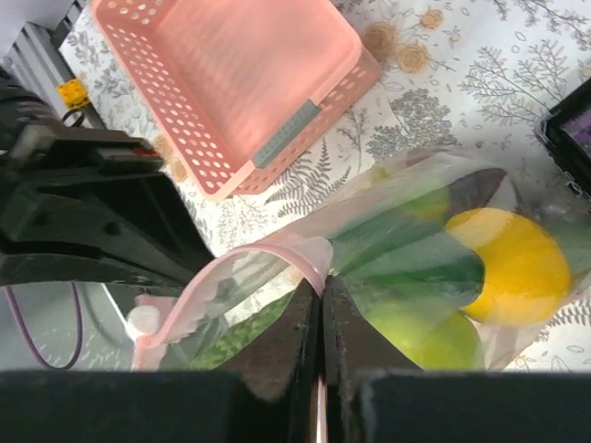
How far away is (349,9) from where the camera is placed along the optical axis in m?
0.485

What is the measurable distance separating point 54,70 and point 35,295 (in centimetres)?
34.3

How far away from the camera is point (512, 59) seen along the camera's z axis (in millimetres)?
406

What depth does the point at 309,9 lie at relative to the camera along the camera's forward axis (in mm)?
506

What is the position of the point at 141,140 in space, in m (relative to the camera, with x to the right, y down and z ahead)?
(-0.085, -0.045, 0.272)

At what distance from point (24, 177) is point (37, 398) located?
7.52 inches

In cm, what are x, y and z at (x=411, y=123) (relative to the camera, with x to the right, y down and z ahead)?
(11.2, -9.4, 45.3)

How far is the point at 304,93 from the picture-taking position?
1.672 ft

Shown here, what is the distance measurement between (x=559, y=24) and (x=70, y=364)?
744mm

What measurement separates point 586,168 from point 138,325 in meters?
0.326

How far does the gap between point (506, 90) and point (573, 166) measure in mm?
98

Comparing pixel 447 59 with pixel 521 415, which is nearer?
pixel 521 415

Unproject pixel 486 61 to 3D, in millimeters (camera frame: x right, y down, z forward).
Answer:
(172, -144, 417)

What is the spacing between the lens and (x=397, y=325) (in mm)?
185

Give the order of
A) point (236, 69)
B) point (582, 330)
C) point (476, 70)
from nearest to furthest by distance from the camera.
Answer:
1. point (582, 330)
2. point (476, 70)
3. point (236, 69)

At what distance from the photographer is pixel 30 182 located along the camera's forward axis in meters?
0.199

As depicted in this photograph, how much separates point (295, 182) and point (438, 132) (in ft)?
0.526

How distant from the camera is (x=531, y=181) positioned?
1.309ft

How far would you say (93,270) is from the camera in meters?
0.237

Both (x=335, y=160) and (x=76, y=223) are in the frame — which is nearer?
(x=76, y=223)

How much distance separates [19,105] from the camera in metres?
0.237

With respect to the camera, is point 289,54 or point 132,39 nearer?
point 289,54

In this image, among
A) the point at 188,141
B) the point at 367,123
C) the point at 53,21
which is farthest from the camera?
the point at 53,21
